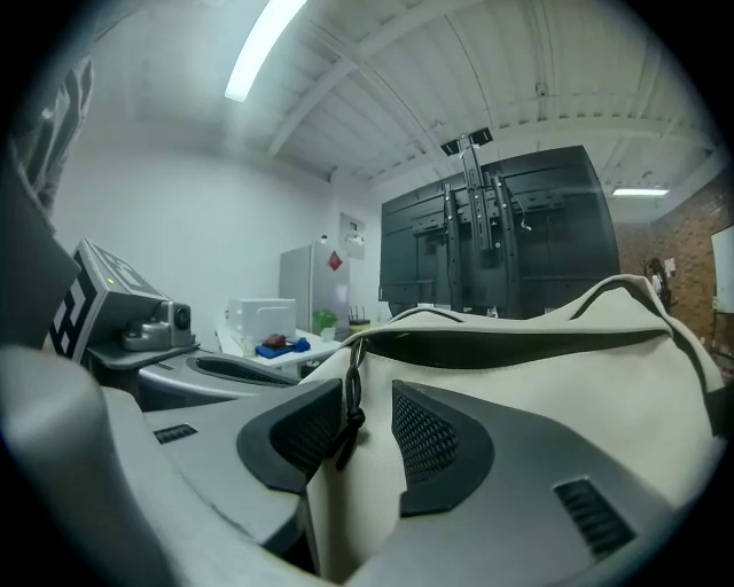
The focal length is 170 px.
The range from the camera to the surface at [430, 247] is 0.88 m.
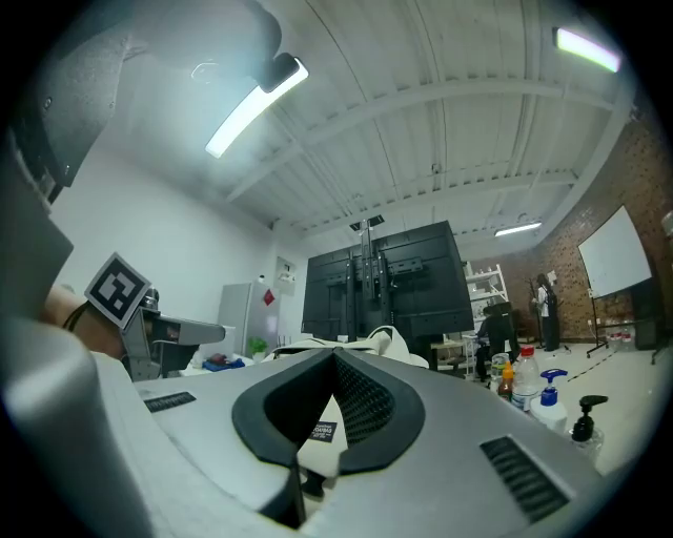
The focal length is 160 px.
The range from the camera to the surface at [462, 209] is 2.63 m.
